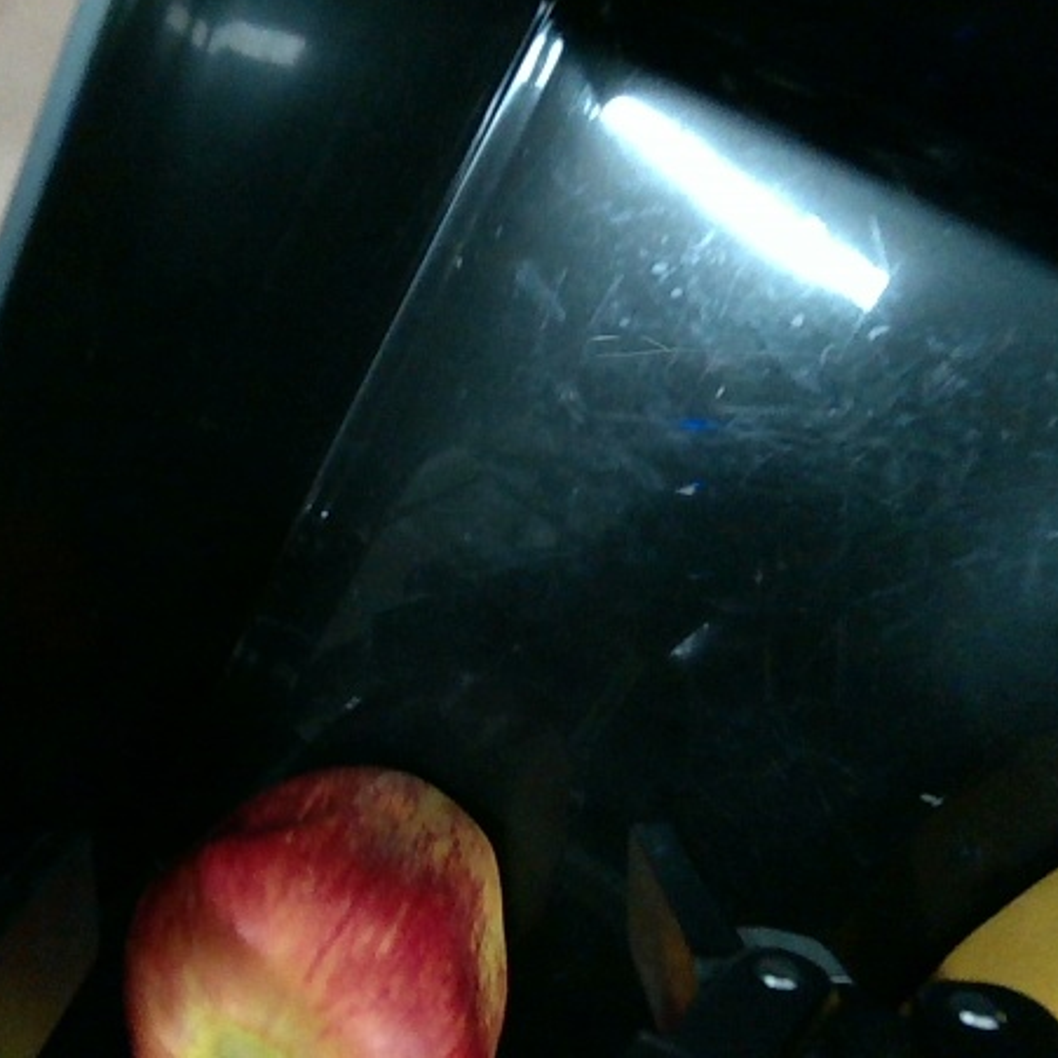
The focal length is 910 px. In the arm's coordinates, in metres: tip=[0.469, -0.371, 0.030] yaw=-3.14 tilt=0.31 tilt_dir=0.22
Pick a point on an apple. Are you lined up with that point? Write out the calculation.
Apple: at (331, 927)
Spot straight below the gripper: (367, 848)
Gap right in the image: about 0.000 m
Gap up in the image: about -0.004 m
Image right, in the arm's axes = (cos(yaw), sin(yaw)) = (cos(-3.14), sin(-3.14)) = (-1.000, -0.002)
Image up, in the arm's axes = (-sin(yaw), cos(yaw)) = (0.002, -1.000)
Move = gap right * image right + gap up * image up = 0.000 * (-1.000, -0.002) + (-0.004) * (0.002, -1.000) = (0.000, 0.004) m
Target = tip + move = (0.469, -0.371) + (0.000, 0.004) = (0.469, -0.367) m
Distance to move = sqrt(0.000^2 + 0.004^2) = 0.004 m
Lined up (within 0.02 m)? 0.004 < 0.02, so yes
